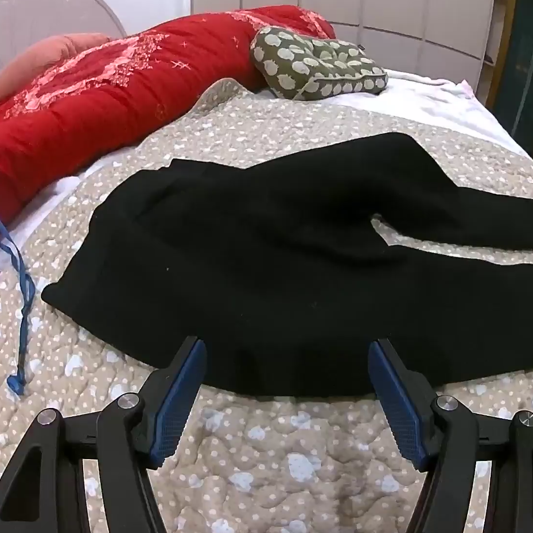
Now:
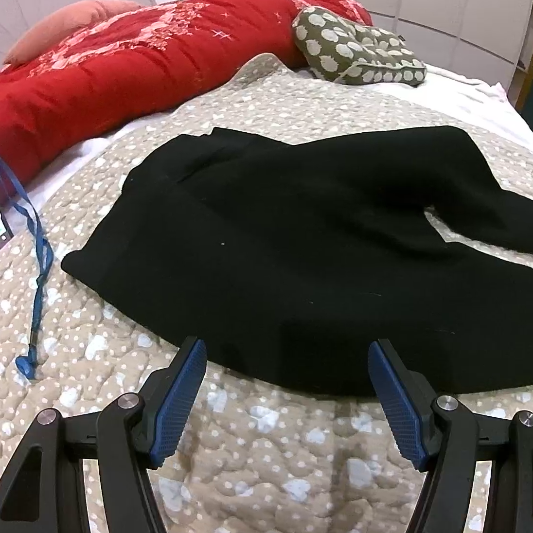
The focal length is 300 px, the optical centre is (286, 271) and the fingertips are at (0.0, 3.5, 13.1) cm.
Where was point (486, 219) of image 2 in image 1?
[441, 219]
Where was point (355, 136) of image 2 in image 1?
[306, 153]
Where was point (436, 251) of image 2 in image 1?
[379, 256]
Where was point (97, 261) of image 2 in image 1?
[72, 291]
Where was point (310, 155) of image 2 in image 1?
[259, 177]
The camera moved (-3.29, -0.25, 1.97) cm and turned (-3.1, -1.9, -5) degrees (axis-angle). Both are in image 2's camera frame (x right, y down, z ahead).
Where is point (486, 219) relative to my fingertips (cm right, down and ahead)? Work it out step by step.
Same point in image 1: (441, 219)
Lens distortion: too large to triangulate
Estimated depth ≈ 24.4 cm
Right of the camera ≈ 19.7 cm
Down from the camera ≈ -5.1 cm
From the fingertips = (right, down, depth) - fingertips = (19.7, -5.1, 24.4) - (0.0, 3.5, 13.1) = (19.7, -8.6, 11.3) cm
Between the fingers? no
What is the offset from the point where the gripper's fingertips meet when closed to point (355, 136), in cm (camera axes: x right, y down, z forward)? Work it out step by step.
Same point in image 1: (306, 153)
Lens distortion: too large to triangulate
Estimated depth ≈ 21.5 cm
Right of the camera ≈ 5.5 cm
Down from the camera ≈ -10.6 cm
From the fingertips = (right, down, depth) - fingertips = (5.5, -10.6, 21.5) - (0.0, 3.5, 13.1) = (5.5, -14.1, 8.4) cm
Between the fingers? no
